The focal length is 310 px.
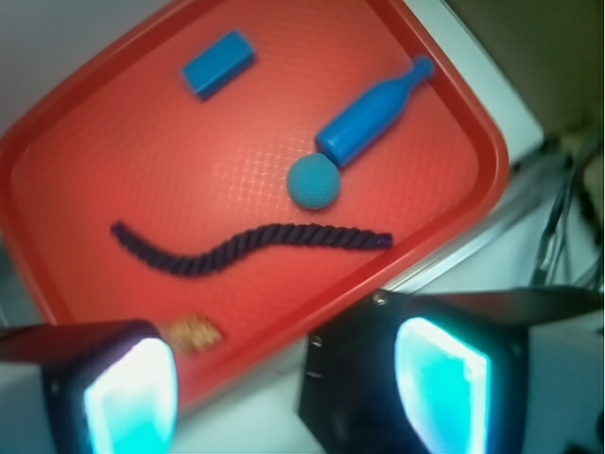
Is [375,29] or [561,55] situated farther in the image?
[375,29]

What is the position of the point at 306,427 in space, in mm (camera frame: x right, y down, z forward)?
(15, 155, 240)

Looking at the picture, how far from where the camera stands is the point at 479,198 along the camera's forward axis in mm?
238

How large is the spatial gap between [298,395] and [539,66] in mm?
330

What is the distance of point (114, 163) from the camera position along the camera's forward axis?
0.273m

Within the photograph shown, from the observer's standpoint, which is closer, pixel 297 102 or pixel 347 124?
pixel 347 124

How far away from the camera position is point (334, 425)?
23.0 centimetres

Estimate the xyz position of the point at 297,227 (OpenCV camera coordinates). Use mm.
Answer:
(8, -3, 249)

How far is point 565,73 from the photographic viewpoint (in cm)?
21.2

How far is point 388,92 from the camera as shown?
0.748 feet

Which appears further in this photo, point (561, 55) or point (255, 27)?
point (255, 27)

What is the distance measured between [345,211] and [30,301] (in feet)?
1.011

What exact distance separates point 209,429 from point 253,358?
0.083m

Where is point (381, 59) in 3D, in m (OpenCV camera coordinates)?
(0.080, -0.147, 0.259)

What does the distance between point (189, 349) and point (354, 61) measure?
27.6 cm

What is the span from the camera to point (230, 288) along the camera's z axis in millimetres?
261

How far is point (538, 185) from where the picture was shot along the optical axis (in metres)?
0.244

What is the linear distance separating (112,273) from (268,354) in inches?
6.06

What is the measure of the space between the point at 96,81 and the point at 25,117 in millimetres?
78

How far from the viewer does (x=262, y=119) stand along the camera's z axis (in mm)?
264

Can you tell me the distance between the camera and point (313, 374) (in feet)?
0.792
